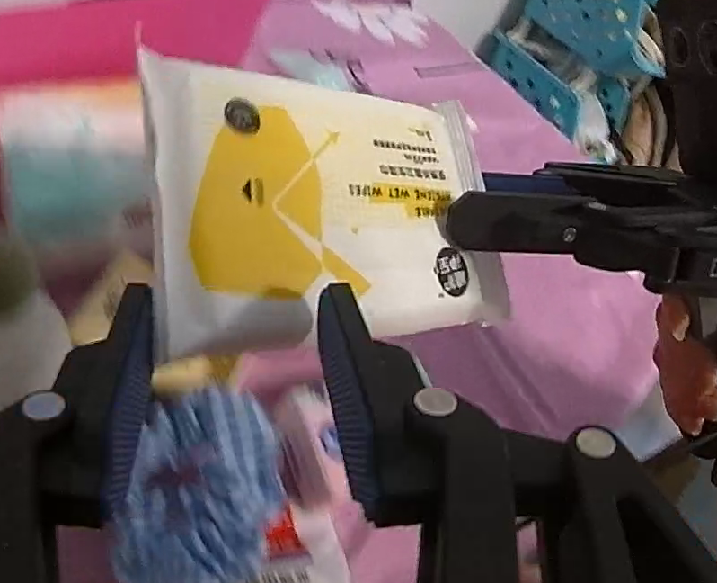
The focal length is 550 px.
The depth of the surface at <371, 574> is 0.229 meters.
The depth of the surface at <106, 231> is 0.220 meters.
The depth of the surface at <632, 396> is 0.373 meters.
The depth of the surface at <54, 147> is 0.202 meters.
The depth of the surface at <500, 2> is 0.855 meters.
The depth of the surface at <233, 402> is 0.198 meters.
